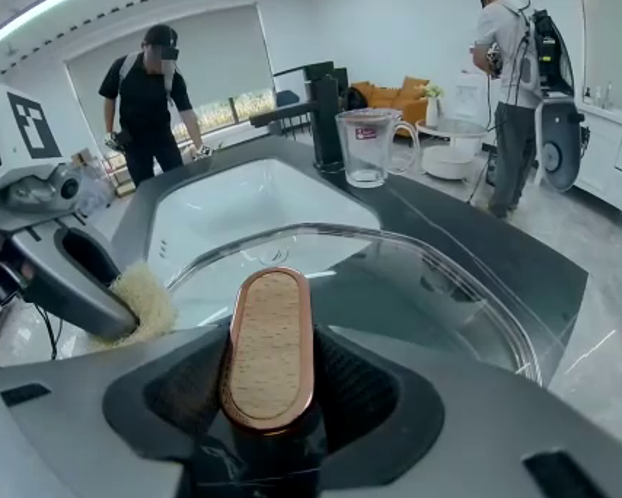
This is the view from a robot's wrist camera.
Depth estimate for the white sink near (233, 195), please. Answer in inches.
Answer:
20.1 in.
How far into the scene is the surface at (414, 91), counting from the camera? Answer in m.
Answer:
2.281 m.
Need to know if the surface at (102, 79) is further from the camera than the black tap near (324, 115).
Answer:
Yes.
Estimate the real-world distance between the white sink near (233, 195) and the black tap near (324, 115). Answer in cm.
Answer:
29.9 cm.
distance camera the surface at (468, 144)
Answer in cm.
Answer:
195.0 cm.
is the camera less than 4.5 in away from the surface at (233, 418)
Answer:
Yes.
